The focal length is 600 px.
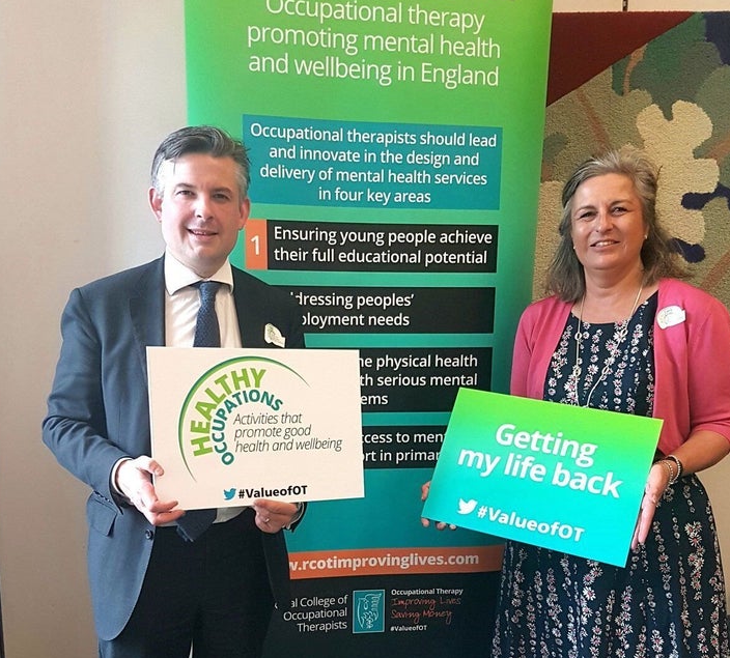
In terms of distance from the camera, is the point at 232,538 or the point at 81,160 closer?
the point at 232,538

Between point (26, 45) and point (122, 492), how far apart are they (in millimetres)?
1550

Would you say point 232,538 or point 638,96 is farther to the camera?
point 638,96

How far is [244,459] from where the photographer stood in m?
1.29

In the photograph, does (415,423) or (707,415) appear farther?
(415,423)

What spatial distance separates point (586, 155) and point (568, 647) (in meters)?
1.58

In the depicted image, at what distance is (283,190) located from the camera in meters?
1.76

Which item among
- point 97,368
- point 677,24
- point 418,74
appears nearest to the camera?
point 97,368

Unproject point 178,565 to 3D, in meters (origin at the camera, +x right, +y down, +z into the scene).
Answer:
(-0.42, 0.53, 1.36)

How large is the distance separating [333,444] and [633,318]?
2.83 feet

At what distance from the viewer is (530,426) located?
1.52 meters

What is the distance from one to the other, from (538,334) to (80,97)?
1655mm

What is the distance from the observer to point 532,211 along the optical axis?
6.15ft

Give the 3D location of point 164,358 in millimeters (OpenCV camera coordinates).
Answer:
(-411, 59, 1234)

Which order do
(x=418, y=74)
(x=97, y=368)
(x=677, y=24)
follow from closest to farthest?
(x=97, y=368), (x=418, y=74), (x=677, y=24)

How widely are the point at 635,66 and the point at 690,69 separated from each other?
0.63 ft

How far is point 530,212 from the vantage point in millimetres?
1870

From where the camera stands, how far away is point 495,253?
188 cm

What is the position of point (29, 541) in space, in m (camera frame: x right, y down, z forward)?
(-1.21, 0.76, 2.17)

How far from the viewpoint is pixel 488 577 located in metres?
2.02

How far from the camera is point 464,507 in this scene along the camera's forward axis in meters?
1.57

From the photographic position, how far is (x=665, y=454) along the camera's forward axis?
1.54 metres

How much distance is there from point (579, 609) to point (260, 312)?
114 cm
